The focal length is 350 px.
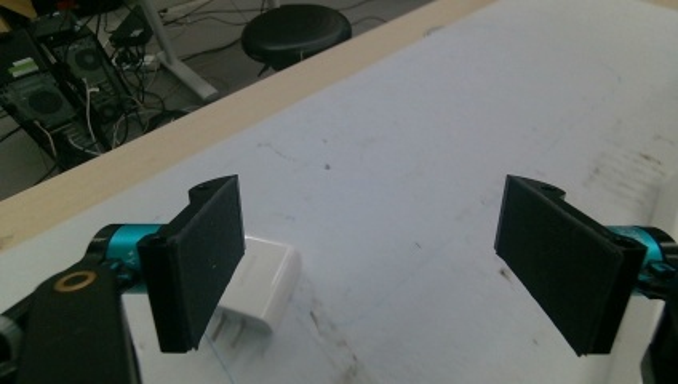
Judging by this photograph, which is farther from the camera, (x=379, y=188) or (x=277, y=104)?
(x=277, y=104)

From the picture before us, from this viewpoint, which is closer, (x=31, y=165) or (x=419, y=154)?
(x=419, y=154)

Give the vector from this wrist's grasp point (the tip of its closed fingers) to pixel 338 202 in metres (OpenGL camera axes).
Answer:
(-0.011, -0.006, -0.159)

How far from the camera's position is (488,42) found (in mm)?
416

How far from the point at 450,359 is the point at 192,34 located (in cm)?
218.0

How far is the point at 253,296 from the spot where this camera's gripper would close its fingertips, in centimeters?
11.7

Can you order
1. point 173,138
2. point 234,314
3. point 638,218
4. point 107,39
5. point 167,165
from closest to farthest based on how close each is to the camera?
point 234,314, point 638,218, point 167,165, point 173,138, point 107,39

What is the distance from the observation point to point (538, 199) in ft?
0.291

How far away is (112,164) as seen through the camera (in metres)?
0.321

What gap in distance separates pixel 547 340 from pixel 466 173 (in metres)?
0.133

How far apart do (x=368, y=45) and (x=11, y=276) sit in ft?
1.349

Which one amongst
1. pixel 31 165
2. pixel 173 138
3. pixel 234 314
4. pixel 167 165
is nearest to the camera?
pixel 234 314

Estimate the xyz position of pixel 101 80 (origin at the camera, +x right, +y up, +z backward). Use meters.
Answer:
(-0.879, 0.412, -1.273)

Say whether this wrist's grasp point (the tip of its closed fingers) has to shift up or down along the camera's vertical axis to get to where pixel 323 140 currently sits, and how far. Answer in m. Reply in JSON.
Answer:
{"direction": "up", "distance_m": 0.049}

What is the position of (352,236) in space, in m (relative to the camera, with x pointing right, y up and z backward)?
(0.010, -0.032, -0.251)

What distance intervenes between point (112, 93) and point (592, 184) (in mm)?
1532

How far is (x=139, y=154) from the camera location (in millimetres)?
325

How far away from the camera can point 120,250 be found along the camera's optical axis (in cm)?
7.7

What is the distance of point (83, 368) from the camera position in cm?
4.5

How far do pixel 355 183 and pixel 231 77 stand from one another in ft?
5.066

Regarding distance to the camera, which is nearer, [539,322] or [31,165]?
[539,322]

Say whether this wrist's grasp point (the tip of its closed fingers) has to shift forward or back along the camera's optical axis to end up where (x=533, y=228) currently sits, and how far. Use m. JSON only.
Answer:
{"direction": "back", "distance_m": 0.021}

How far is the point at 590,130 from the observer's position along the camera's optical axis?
31.2 centimetres

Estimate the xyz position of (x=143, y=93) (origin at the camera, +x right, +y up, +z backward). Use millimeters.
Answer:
(-864, 434, -1519)

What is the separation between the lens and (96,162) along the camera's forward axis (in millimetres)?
326

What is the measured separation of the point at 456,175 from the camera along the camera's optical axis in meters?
0.284

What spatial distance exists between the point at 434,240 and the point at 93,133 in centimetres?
139.8
